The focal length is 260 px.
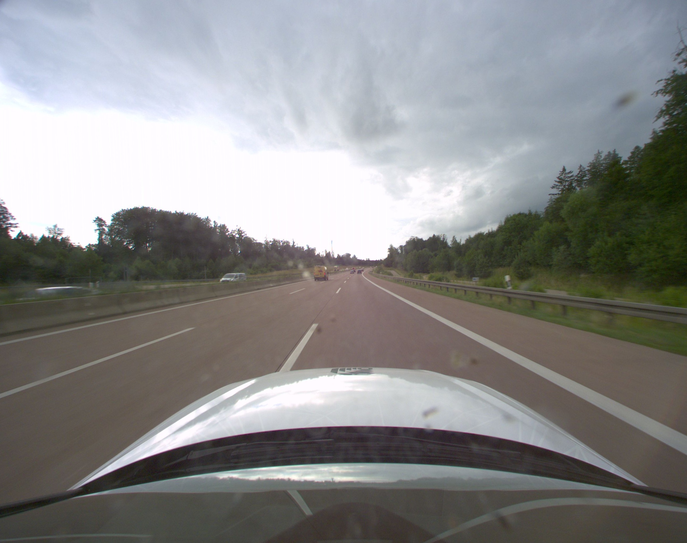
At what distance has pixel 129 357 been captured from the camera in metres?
4.85

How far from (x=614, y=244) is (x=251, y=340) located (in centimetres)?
4100

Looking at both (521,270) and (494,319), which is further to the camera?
(521,270)

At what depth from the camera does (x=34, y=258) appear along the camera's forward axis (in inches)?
1744

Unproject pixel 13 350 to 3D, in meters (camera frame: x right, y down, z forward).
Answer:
(-7.12, 1.69, 5.46)

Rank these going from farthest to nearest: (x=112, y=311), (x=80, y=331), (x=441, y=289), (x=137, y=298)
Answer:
(x=441, y=289)
(x=137, y=298)
(x=112, y=311)
(x=80, y=331)

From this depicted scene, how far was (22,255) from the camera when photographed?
44143mm

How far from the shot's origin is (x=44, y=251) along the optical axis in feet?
162

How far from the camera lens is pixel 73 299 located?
870 cm

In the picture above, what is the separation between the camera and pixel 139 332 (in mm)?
6974

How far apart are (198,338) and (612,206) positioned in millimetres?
51662

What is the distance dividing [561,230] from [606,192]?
36.6 ft

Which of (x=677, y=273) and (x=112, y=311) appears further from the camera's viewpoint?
(x=677, y=273)

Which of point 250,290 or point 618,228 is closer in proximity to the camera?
point 250,290

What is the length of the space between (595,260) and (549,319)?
33621 millimetres

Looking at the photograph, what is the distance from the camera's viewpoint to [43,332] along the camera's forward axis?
23.8ft

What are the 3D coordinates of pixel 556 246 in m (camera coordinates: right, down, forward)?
(32.39, -3.53, 39.91)

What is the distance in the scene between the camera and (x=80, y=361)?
15.1ft

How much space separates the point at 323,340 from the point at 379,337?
129 cm

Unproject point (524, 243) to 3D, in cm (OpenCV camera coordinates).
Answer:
(3364, -504, 4897)

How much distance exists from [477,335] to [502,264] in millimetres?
65936

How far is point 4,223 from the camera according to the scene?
6149cm

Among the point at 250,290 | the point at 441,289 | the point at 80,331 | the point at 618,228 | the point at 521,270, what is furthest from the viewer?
the point at 521,270
